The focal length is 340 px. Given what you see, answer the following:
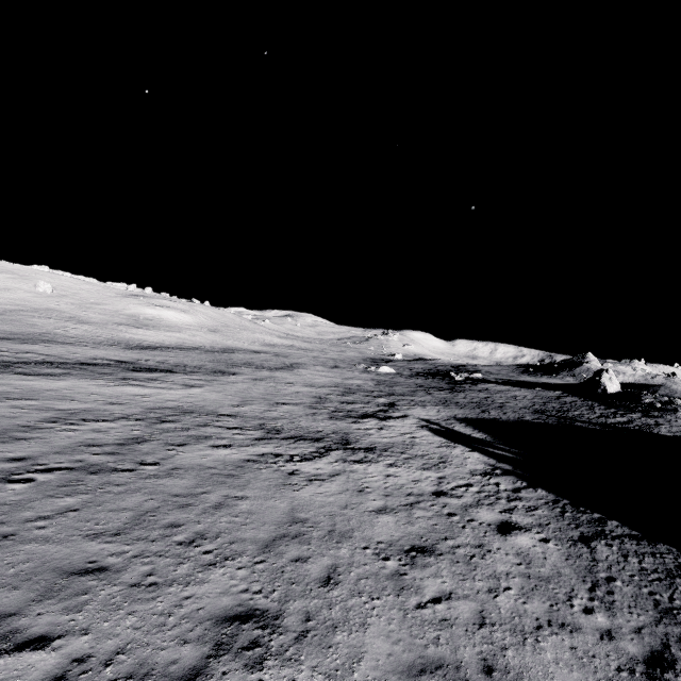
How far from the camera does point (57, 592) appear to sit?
7.65 m

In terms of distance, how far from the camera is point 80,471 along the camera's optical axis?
42.1 feet

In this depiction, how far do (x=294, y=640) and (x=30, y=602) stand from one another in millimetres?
5710

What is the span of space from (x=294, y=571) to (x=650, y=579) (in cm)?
1182

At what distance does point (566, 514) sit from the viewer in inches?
603

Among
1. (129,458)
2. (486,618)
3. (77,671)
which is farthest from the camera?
(129,458)

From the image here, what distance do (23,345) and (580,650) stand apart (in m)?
48.1

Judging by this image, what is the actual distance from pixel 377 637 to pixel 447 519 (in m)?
6.77

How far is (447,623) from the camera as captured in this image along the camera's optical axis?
855 centimetres

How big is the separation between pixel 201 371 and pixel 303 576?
3132 cm

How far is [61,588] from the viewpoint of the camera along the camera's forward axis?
775 centimetres

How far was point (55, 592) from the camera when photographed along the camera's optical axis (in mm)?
7645

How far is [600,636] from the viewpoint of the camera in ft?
28.9

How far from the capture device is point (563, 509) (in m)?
15.8

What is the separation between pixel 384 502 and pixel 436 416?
19.6 m

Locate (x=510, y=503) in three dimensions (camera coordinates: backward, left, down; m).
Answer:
(-15.89, -7.92, 7.62)

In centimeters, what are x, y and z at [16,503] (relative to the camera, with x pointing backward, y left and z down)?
(-1041, 991, 500)

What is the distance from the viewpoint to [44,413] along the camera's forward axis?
18.0 meters

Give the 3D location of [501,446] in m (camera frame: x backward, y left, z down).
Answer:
(-24.69, -11.69, 7.68)

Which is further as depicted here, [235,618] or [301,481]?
[301,481]

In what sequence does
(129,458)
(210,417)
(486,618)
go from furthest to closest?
1. (210,417)
2. (129,458)
3. (486,618)

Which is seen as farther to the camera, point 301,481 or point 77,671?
point 301,481

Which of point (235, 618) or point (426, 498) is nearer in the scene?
point (235, 618)
